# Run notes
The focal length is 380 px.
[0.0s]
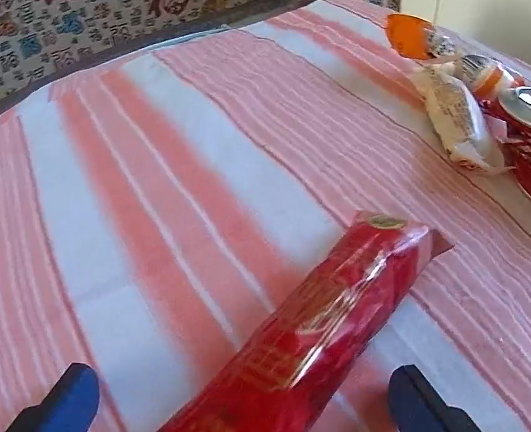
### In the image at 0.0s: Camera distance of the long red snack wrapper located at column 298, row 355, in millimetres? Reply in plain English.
Estimated at 94 mm.

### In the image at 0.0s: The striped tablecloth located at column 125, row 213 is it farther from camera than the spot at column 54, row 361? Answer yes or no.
Yes

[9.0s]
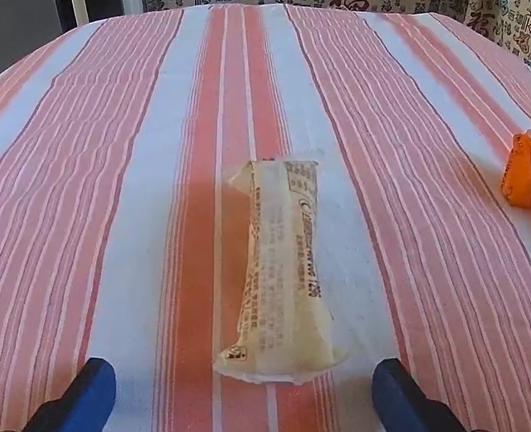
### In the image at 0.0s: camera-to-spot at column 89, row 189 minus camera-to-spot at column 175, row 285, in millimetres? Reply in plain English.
Around 35 mm deeper.

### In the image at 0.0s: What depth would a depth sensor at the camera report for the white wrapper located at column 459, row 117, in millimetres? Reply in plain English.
Close to 179 mm.

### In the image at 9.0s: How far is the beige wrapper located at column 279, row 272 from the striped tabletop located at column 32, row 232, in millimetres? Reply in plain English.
Close to 124 mm.

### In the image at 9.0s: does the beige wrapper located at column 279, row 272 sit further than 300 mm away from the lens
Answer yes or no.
No

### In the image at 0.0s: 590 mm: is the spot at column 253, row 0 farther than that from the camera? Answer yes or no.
Yes

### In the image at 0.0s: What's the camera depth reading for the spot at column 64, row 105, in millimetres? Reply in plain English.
Looks like 229 mm.

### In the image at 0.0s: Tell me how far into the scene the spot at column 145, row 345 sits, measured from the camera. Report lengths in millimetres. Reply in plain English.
122 mm.

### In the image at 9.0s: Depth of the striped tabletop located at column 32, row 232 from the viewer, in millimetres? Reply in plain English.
Estimated at 160 mm.

